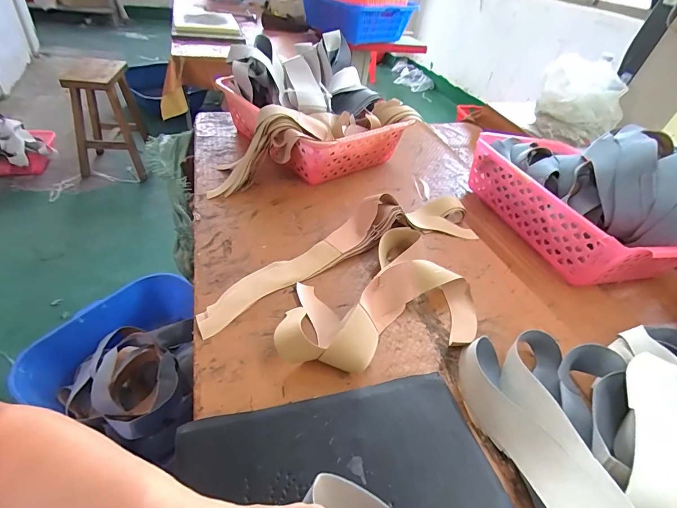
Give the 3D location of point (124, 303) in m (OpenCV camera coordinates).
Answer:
(-0.686, 0.159, 1.173)

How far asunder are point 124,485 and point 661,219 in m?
0.763

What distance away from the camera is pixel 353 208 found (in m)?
0.718

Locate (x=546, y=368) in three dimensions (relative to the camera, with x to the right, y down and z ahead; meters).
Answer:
(0.288, 0.159, 0.508)

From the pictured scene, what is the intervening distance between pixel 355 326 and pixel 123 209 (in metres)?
1.613

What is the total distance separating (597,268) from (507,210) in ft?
0.661

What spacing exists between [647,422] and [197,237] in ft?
2.154

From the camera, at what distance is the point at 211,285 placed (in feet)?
1.810

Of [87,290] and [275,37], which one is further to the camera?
[275,37]

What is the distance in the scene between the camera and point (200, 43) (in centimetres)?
139.2

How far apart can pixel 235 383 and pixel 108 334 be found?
879 millimetres

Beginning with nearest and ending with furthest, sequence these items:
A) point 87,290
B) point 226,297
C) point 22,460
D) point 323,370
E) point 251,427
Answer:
point 22,460, point 251,427, point 323,370, point 226,297, point 87,290

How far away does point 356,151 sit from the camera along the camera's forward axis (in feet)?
2.598

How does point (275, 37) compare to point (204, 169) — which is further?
point (275, 37)

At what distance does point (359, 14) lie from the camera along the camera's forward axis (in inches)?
55.50

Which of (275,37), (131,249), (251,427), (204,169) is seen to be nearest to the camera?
(251,427)

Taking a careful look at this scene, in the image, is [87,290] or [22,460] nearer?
[22,460]

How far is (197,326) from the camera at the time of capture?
1.630 feet

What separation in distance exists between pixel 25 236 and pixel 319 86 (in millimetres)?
1339

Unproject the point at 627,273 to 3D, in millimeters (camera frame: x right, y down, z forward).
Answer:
(527, 36, 667)

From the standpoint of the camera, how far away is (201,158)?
0.834 m

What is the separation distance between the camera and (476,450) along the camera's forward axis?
1.306 feet

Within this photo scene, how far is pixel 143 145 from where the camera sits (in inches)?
75.58
